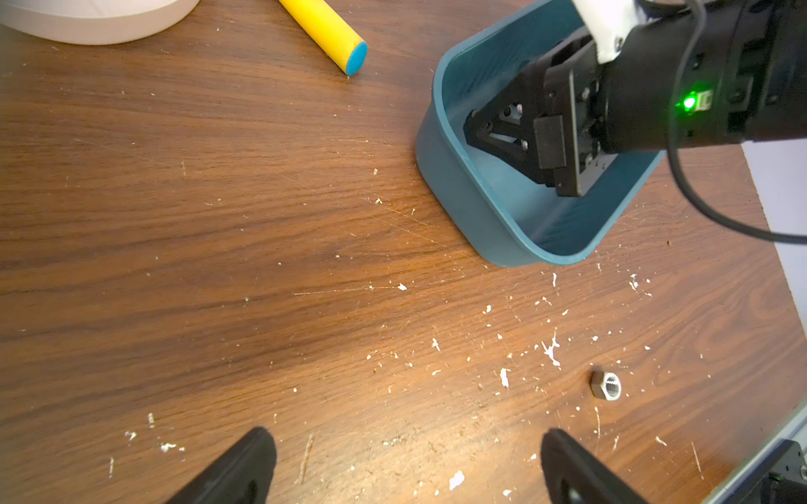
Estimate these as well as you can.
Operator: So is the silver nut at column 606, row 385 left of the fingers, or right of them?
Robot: right
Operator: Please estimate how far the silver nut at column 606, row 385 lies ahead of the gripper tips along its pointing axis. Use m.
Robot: approximately 0.137 meters
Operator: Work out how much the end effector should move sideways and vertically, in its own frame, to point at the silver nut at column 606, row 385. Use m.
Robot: 0.196 meters right, 0.126 meters down
